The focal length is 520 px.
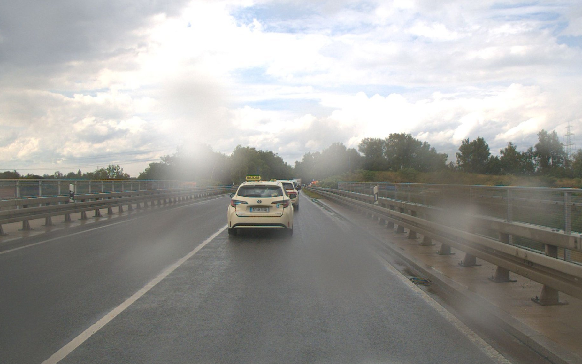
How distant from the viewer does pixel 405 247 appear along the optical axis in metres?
11.2

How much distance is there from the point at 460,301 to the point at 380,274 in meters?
1.91

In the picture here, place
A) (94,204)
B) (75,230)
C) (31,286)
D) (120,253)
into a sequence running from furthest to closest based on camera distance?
1. (94,204)
2. (75,230)
3. (120,253)
4. (31,286)

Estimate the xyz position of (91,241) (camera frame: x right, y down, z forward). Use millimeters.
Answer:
(-4804, 1361, 12453)

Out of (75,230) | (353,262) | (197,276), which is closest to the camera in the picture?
(197,276)

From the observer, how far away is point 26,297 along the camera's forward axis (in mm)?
6666

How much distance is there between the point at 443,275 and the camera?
790cm

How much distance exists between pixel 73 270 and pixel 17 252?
2.88 m

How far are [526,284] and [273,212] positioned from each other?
23.4 ft

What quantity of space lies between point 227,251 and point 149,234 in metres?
4.30

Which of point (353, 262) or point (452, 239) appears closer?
point (452, 239)

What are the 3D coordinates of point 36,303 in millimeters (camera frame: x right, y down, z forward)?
(-3095, 1407, 6321)

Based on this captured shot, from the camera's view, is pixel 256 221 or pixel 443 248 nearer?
pixel 443 248

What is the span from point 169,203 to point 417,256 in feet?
76.9

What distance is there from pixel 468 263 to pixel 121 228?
11104 mm

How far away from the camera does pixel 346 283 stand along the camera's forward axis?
25.4 ft

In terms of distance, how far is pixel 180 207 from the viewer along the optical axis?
27.5 meters

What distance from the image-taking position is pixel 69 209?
16.3 metres

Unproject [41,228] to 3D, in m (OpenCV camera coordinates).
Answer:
(-7.09, 1.27, 14.74)

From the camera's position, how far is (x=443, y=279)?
25.3ft

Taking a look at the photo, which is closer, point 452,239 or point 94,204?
point 452,239

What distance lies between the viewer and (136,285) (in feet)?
24.3

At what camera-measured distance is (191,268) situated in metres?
8.91
